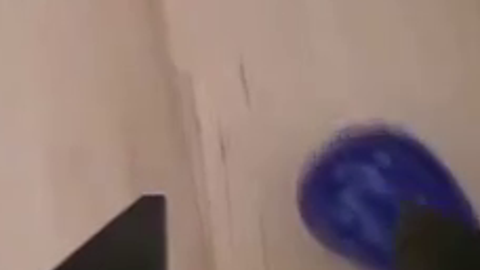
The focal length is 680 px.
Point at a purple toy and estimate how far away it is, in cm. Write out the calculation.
Pixel: (377, 197)
Opposite edges: (320, 244), (436, 156)
Apparent size = √((436 − 320)² + (244 − 156)²) = 146 px
Actual size ≈ 3.7 cm
Distance from the camera = focal length × actual size ÷ apparent size = 680 × 3.7 ÷ 146 = 17.2 cm
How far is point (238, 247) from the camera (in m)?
0.20
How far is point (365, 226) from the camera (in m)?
0.17
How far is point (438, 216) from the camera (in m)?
0.10
